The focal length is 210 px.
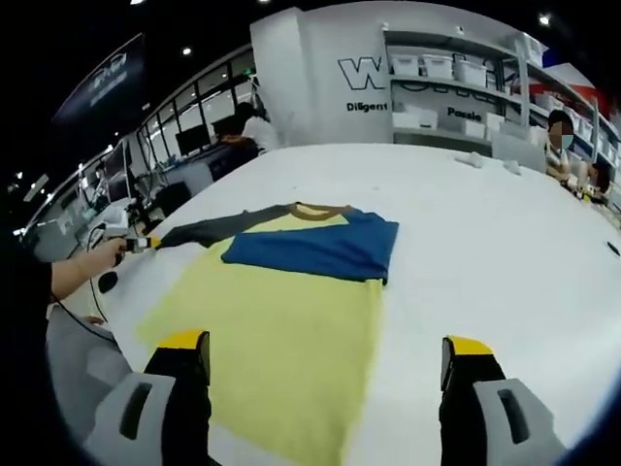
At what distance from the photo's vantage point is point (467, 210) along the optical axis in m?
0.372

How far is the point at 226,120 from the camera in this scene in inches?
114.08

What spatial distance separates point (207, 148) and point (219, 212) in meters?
2.529

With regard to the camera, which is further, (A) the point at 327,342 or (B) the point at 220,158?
(B) the point at 220,158

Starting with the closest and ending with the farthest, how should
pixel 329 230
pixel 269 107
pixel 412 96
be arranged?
pixel 329 230, pixel 412 96, pixel 269 107

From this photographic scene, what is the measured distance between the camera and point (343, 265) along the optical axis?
0.294m

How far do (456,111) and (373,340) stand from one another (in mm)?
2752

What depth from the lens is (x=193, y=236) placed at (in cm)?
43.9

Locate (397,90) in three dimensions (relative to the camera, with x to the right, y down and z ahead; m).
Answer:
(0.905, -1.831, 1.824)

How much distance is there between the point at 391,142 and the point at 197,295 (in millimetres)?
2645

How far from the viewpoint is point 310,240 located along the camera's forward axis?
35.2cm

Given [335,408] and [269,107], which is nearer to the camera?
[335,408]

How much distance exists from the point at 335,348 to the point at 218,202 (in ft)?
1.902

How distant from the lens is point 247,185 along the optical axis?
66.5 centimetres

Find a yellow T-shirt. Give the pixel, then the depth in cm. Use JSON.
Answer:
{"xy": [281, 340], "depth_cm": 21.8}

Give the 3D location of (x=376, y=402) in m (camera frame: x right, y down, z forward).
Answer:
(0.053, 0.152, 0.148)

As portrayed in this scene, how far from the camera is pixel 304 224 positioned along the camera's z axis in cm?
39.6

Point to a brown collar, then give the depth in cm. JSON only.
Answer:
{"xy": [320, 209], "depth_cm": 43.8}

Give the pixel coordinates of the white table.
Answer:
(505,252)

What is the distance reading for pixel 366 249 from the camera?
1.001ft
